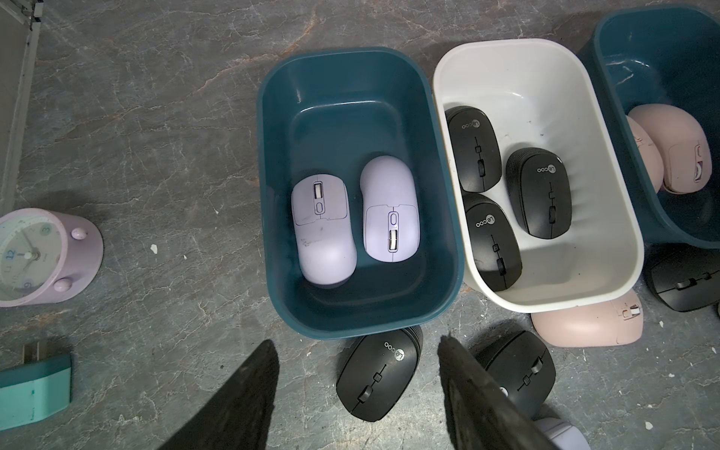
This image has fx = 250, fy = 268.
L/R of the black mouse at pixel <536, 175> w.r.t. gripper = right
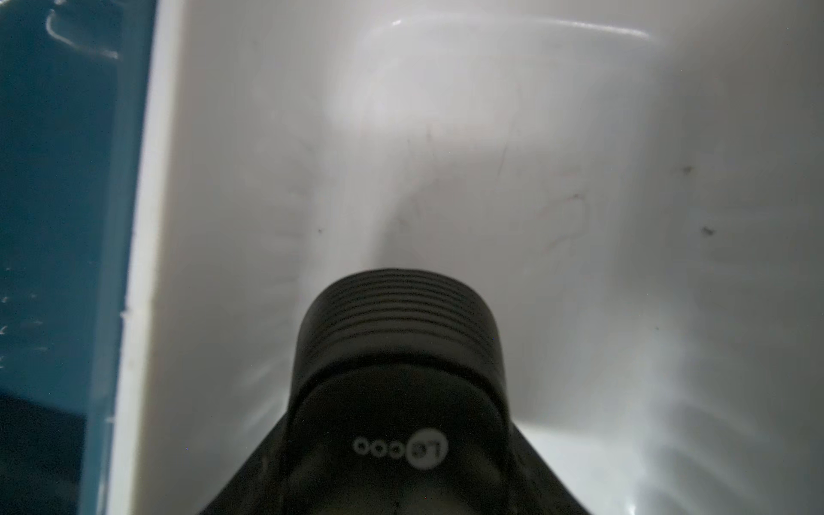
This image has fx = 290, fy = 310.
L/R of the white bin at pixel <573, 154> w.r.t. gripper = right
